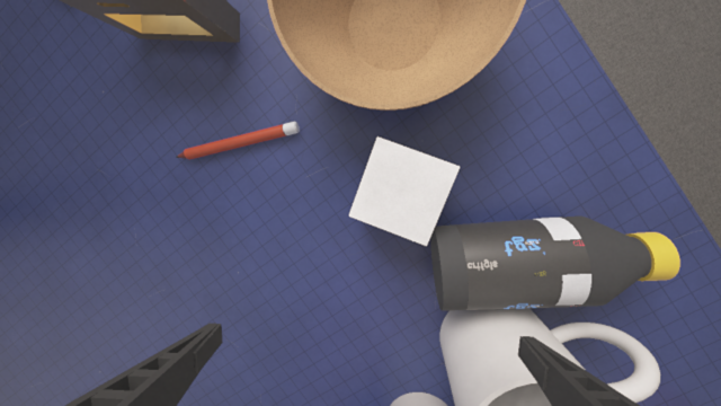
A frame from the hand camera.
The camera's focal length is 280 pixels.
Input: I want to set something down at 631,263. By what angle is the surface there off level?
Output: 32°.
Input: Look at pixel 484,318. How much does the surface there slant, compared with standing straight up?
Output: 0°.
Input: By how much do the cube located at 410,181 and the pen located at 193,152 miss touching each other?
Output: 6 centimetres.
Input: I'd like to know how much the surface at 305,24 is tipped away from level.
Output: 58°.
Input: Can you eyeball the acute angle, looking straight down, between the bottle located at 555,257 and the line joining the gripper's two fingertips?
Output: 7°.
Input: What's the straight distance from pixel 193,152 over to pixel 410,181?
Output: 18 centimetres.
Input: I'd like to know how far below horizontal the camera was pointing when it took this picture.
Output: 79°.
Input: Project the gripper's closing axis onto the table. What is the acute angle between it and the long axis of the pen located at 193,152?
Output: 13°.
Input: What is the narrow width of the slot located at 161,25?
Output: 3 centimetres.
